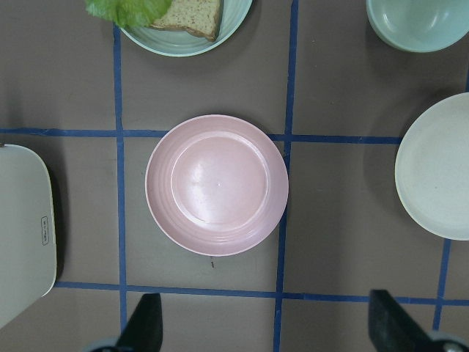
- What's the minimum gripper opening that fits around the pink plate @ [215, 184]?
[A] 14.3 centimetres [B] 20.3 centimetres
- B
